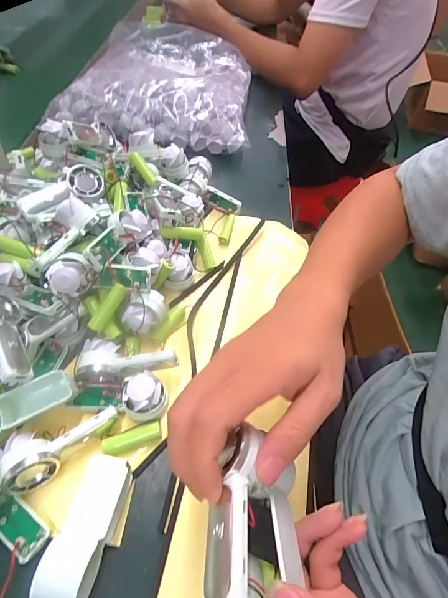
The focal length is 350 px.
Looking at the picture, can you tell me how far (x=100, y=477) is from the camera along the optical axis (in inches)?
10.67

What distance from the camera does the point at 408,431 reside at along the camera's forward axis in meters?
0.378

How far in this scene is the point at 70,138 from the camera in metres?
0.381

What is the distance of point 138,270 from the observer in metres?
0.344

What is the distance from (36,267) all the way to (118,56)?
0.550m

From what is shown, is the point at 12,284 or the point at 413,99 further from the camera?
the point at 413,99

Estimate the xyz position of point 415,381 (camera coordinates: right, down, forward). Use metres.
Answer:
(0.238, 0.102, 0.431)

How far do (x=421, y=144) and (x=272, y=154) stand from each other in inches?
62.73

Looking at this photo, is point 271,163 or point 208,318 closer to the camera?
point 208,318

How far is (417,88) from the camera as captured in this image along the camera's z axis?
6.296 feet

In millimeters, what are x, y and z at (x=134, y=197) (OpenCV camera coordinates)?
(-104, -118, 403)

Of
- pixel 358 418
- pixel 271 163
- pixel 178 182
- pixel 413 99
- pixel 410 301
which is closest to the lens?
pixel 358 418

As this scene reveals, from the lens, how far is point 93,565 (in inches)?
9.48

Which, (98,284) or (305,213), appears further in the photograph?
(305,213)

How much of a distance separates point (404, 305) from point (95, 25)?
1.379 meters

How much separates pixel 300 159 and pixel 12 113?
703 mm

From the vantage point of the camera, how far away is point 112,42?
0.712 metres

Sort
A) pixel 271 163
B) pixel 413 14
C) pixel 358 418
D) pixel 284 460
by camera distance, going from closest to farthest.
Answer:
pixel 284 460, pixel 358 418, pixel 271 163, pixel 413 14

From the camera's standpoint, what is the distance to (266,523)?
206 millimetres

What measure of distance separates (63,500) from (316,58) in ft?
2.947

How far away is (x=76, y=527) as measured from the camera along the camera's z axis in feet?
0.823

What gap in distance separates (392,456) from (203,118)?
0.528m

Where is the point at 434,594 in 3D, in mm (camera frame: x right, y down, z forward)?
(192, 270, 318)
